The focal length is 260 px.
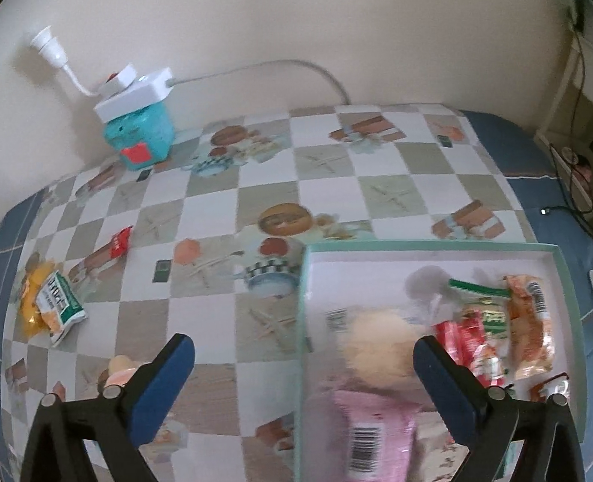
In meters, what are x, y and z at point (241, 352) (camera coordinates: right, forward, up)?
(-0.045, 0.196, -0.089)

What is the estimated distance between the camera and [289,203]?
0.884 ft

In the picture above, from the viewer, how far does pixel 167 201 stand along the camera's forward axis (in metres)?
0.290

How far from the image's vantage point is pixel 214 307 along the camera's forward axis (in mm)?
217

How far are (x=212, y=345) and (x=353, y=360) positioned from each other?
118 millimetres

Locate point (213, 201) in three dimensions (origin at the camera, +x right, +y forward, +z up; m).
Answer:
(-0.092, 0.281, 0.045)

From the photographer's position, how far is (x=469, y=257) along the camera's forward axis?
213 millimetres

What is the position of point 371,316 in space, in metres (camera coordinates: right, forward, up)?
(0.049, 0.164, -0.050)

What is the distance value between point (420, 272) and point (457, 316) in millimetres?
53

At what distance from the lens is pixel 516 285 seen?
173mm

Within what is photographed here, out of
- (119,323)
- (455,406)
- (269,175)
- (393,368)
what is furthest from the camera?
(269,175)

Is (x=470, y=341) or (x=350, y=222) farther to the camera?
(x=350, y=222)

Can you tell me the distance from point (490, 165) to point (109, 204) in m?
0.540

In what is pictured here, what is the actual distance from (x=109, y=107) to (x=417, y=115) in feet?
1.419

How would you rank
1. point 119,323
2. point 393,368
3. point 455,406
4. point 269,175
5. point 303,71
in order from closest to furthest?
1. point 455,406
2. point 393,368
3. point 119,323
4. point 269,175
5. point 303,71

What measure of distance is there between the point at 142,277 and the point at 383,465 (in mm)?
268

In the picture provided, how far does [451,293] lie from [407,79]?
331mm

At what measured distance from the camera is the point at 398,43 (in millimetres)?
282

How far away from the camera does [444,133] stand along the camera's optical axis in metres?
0.321

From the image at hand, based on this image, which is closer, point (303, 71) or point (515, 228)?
point (515, 228)

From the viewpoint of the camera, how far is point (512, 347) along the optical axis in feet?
0.528

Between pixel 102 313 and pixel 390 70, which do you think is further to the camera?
pixel 390 70

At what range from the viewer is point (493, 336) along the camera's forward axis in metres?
0.158
